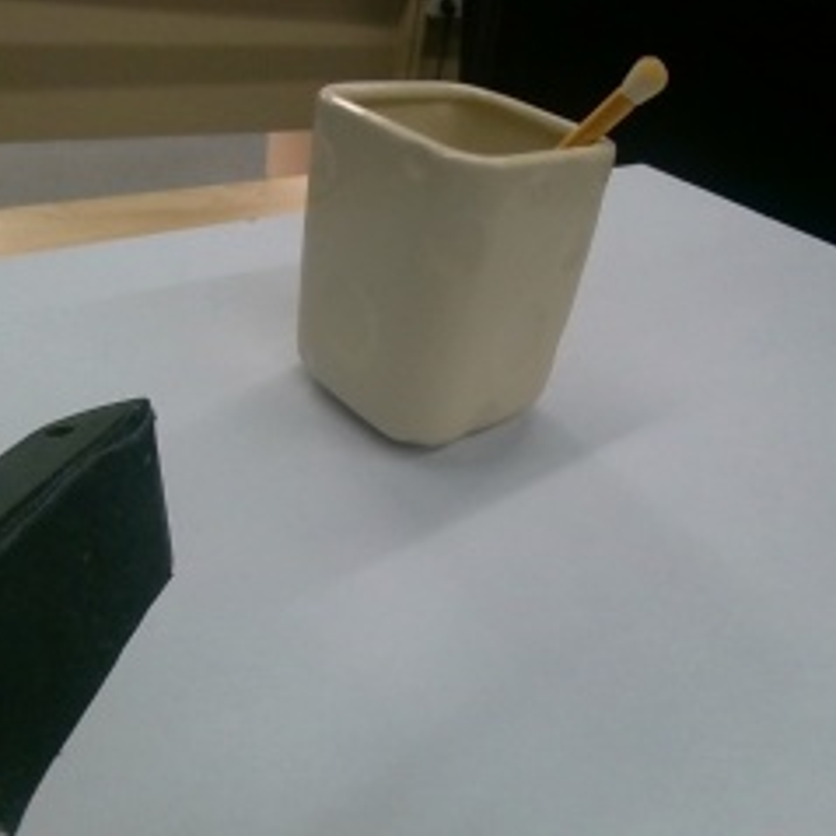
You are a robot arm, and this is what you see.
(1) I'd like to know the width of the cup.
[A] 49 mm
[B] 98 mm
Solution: B
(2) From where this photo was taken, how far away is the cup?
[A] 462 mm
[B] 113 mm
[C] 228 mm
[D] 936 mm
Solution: C
